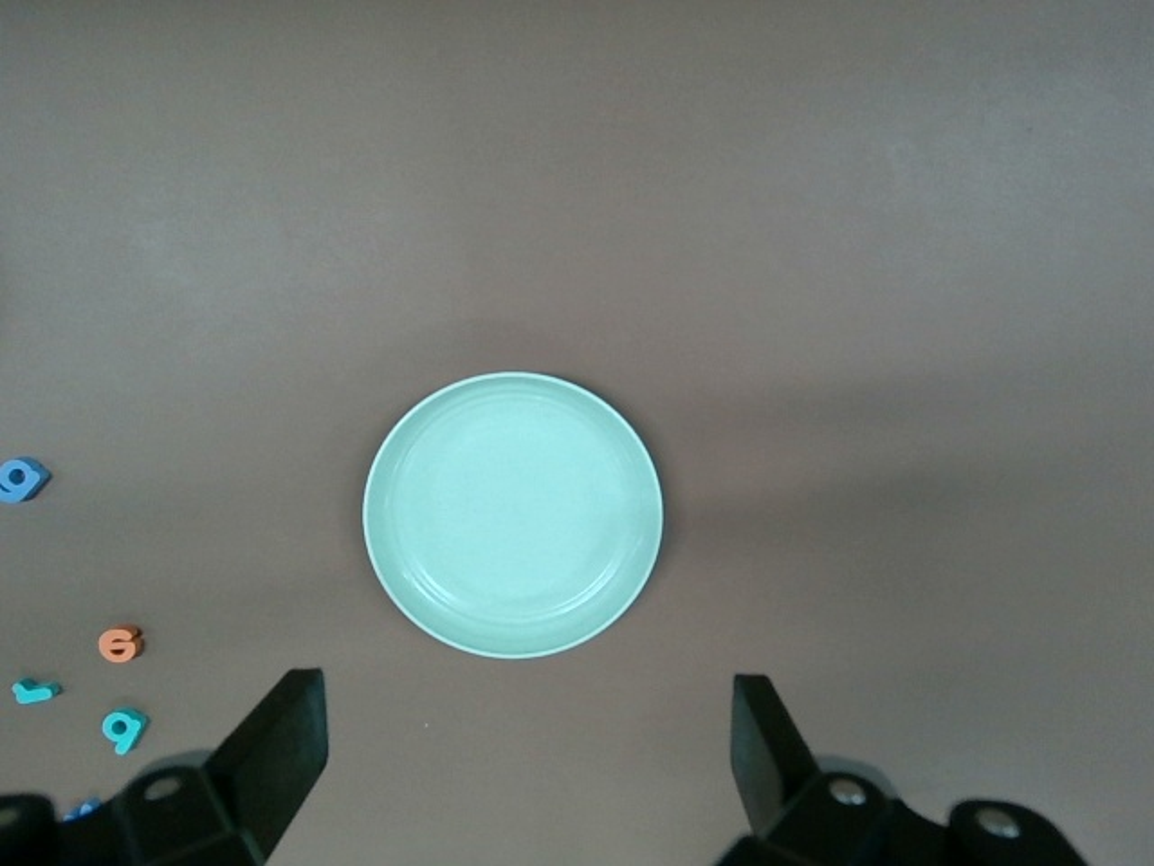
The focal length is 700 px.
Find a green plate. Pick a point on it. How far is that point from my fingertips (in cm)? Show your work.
Where the fingertips would meet: at (535, 690), depth ~ 16.4 cm
Green plate: at (514, 491), depth ~ 48.3 cm
Forward = object depth - fingertip depth = 48.3 - 16.4 = 31.9 cm
Right of the fingertips ~ -3.5 cm
Down from the fingertips ~ -2.1 cm
Straight-line distance = sqrt(forward**2 + right**2 + down**2) = sqrt(31.9**2 + (-3.5)**2 + (-2.1)**2) = 32.2 cm
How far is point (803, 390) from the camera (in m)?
0.480
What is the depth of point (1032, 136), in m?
0.453
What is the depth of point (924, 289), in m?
0.470
